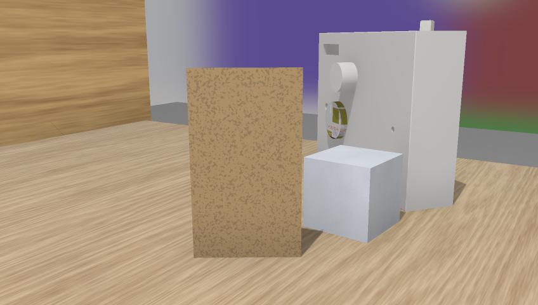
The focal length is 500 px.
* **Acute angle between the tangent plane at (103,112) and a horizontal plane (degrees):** 90
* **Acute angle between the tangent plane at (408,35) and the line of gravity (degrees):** 0
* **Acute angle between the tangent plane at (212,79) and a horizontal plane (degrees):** 90
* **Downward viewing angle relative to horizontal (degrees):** 13
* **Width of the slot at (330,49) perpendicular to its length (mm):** 11
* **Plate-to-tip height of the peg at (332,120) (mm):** 7
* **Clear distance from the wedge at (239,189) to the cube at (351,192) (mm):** 5
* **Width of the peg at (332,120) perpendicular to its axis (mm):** 38
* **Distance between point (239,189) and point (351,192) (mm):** 83
